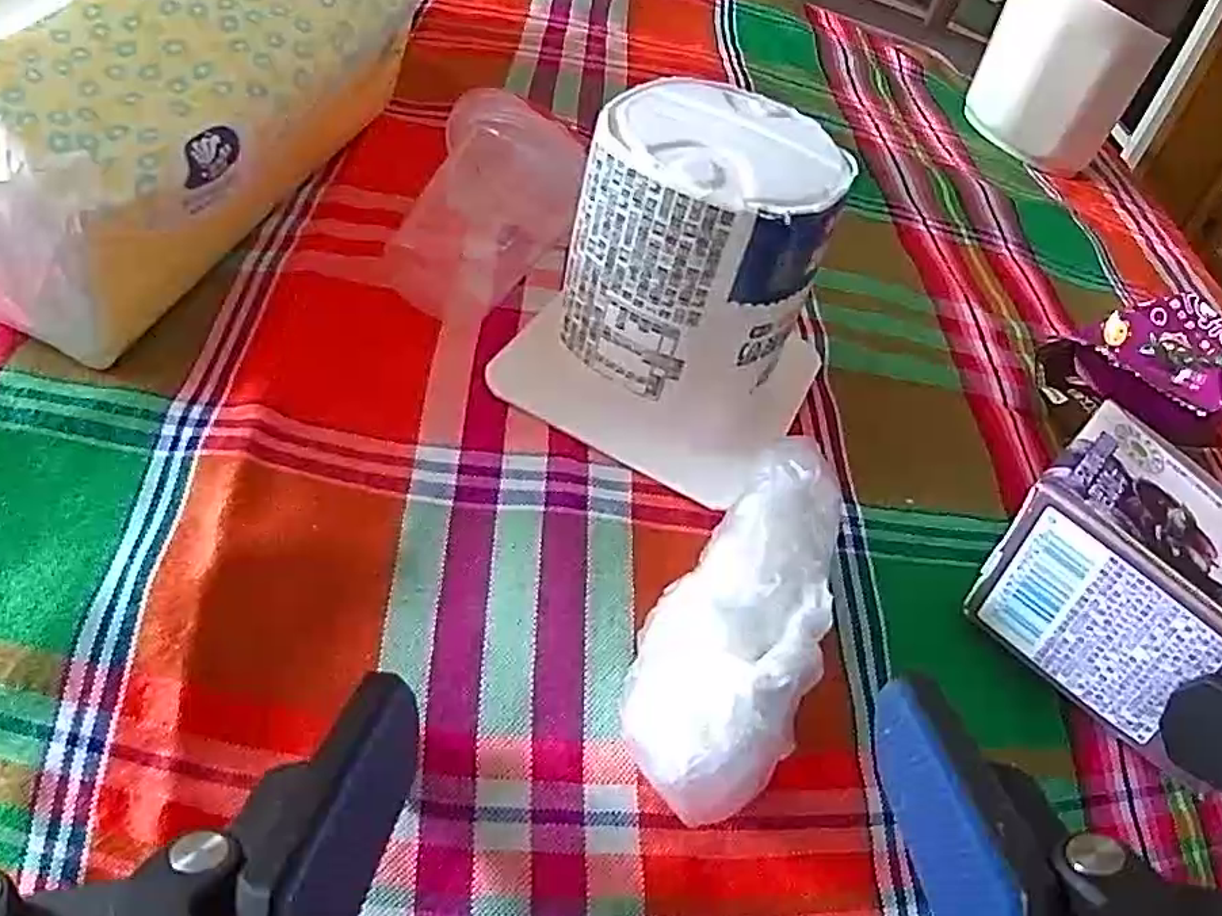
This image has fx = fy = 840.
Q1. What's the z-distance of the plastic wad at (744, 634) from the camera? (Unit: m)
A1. Around 0.119 meters

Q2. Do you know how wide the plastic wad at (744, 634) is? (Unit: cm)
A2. Around 2.7 centimeters

